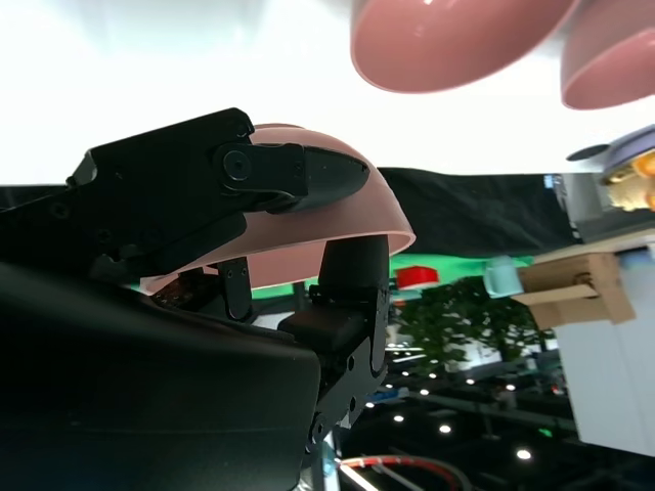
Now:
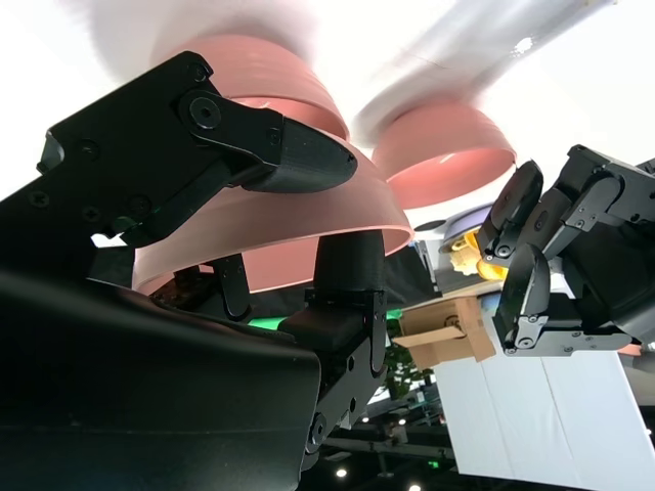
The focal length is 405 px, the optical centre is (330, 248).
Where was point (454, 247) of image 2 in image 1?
[615, 178]
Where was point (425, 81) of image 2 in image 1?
out of view
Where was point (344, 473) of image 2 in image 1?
[448, 429]
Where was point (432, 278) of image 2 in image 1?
[571, 223]
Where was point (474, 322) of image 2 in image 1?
[610, 282]
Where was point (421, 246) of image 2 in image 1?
[559, 187]
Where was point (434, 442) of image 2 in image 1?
[547, 410]
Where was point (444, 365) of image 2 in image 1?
[571, 327]
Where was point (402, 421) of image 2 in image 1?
[511, 387]
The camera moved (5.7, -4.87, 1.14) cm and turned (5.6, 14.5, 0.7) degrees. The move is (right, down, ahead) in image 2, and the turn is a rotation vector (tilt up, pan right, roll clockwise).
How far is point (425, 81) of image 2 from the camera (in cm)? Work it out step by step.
Same point in image 1: out of view, so can't triangulate
Depth ≈ 29.1 cm
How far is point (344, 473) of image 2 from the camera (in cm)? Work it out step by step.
Same point in image 1: (448, 429)
Lens distortion: small
Corrected for the turn = (448, 429) rotated by (-5.6, -14.5, -0.7) degrees = (348, 469)
Parallax in x = 348 − 344 = 4 px, too small to triangulate
Depth ≈ 482.8 cm
